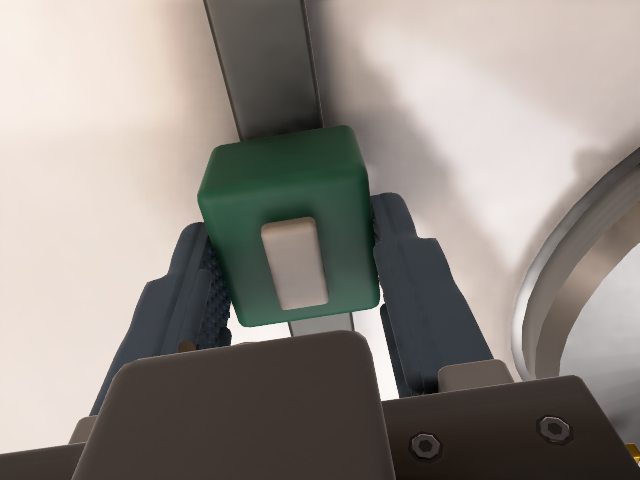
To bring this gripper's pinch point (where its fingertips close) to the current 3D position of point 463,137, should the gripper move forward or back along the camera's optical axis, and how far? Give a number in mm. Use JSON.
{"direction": "forward", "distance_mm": 24}

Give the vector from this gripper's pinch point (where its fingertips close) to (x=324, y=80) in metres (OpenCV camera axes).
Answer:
(0.009, -0.058, 0.008)

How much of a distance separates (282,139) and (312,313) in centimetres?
5.9

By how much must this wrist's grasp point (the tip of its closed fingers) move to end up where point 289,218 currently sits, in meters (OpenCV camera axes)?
(-0.001, -0.007, -0.022)

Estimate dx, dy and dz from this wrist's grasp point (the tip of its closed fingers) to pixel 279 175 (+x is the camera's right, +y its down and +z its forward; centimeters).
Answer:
(-0.4, -1.9, -2.6)

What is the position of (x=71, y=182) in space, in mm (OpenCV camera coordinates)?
(-97, -23, 183)

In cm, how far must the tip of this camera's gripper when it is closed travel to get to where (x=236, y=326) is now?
9.0

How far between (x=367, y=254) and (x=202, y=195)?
53 millimetres

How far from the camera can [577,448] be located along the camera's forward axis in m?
0.061

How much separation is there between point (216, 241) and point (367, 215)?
0.046 meters

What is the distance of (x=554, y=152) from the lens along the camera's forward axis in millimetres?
188

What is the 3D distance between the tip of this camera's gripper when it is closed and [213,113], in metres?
0.058

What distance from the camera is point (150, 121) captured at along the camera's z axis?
17.1 centimetres

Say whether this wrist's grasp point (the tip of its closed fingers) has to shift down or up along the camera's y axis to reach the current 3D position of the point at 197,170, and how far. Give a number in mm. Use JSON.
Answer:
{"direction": "up", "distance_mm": 28}

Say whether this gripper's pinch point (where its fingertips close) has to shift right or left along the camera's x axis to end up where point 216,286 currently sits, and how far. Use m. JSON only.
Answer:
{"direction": "left", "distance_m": 0.024}

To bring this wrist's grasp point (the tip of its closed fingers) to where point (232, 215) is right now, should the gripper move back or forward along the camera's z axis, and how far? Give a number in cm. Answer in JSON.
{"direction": "back", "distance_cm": 2.4}

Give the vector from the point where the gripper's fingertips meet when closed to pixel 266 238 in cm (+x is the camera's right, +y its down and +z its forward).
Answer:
(-0.8, -0.1, -2.6)

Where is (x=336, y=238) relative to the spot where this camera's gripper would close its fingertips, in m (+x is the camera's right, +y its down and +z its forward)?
(0.012, -0.001, -0.017)

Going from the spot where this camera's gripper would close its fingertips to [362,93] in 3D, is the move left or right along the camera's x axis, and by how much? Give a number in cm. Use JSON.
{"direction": "right", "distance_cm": 2.3}

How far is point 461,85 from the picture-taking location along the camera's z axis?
17.0 centimetres
